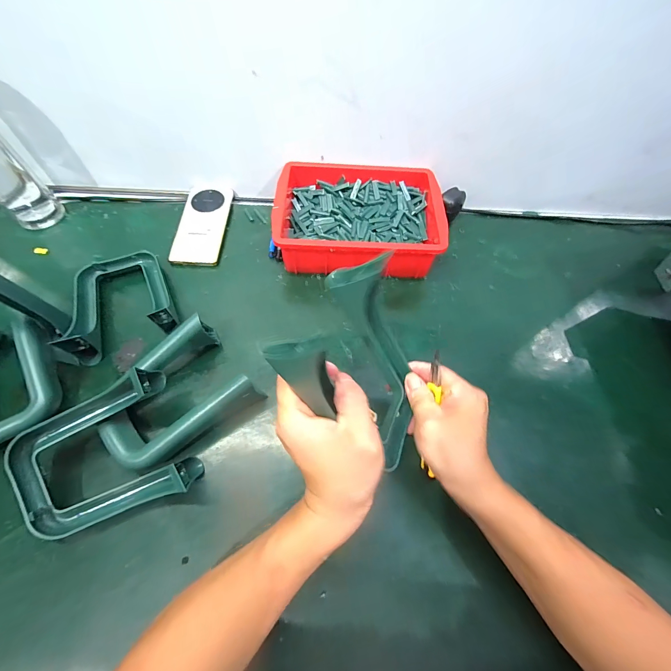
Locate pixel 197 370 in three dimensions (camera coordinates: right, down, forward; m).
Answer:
(-0.181, 0.046, 0.402)

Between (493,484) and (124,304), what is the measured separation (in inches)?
19.66

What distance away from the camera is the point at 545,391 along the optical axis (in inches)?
15.59

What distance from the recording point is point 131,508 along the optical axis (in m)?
0.322

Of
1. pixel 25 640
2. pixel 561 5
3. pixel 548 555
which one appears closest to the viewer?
pixel 548 555

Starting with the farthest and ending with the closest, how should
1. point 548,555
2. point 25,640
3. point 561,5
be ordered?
point 561,5 → point 25,640 → point 548,555

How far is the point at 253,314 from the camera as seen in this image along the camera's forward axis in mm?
452

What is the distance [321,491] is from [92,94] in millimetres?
677

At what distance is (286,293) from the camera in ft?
1.528

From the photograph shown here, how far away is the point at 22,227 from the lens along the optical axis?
1.685 feet

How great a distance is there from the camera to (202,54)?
1.699ft

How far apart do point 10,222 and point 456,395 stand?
0.735m

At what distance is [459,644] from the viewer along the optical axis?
28.1 centimetres

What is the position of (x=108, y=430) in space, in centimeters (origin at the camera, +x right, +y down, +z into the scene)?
(-24.6, 10.2, 33.4)

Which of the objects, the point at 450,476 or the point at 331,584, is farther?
the point at 331,584

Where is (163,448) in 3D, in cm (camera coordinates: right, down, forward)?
(-17.9, 11.8, 32.1)

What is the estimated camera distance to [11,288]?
1.076 feet

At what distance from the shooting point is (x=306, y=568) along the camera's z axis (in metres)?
0.215

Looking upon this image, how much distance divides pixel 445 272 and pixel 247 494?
1.367 ft

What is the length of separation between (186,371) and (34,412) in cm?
15.9

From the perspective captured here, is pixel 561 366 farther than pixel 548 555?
Yes

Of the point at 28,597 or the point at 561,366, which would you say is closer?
the point at 28,597

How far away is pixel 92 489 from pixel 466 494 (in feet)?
1.260
